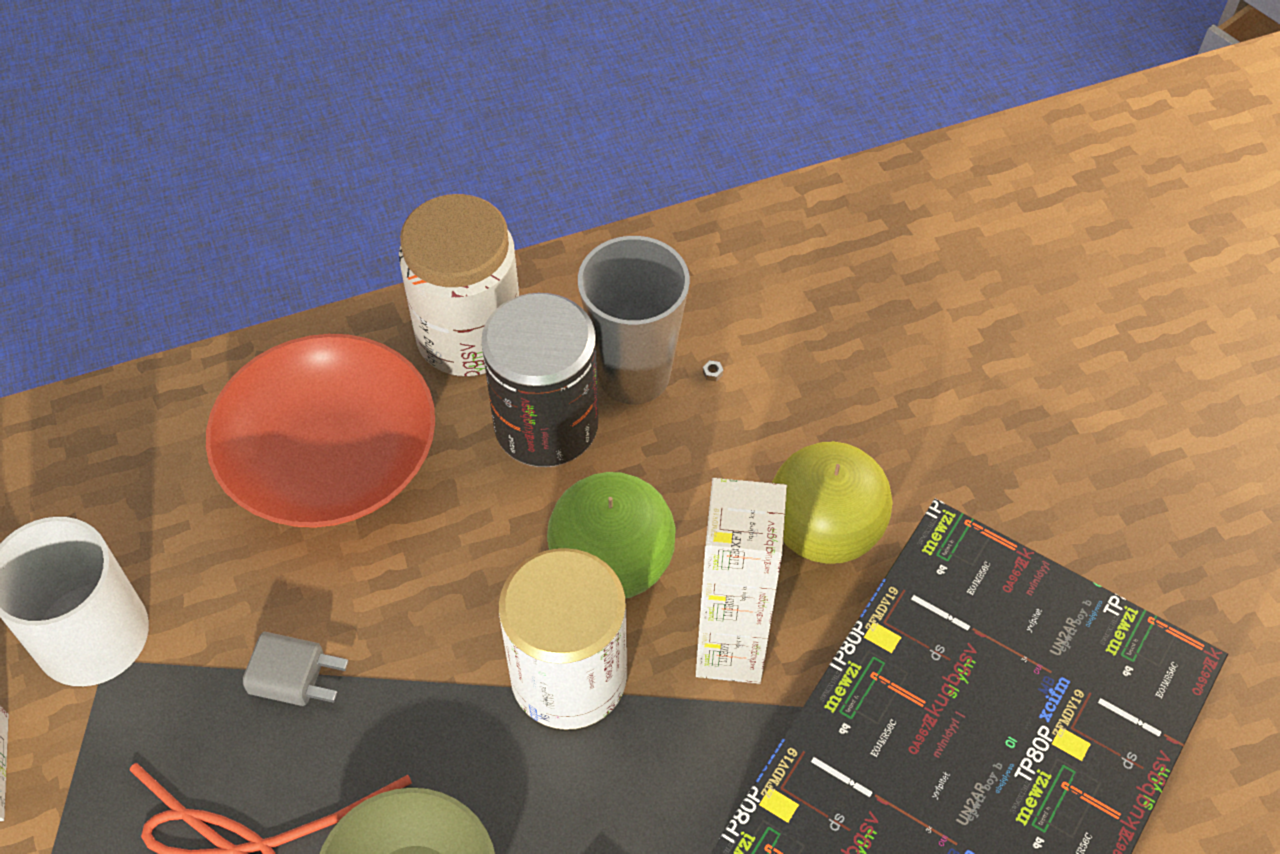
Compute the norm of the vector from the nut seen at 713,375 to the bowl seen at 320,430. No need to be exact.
282mm.
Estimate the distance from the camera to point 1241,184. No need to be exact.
1223mm.
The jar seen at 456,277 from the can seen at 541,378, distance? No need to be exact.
96mm.
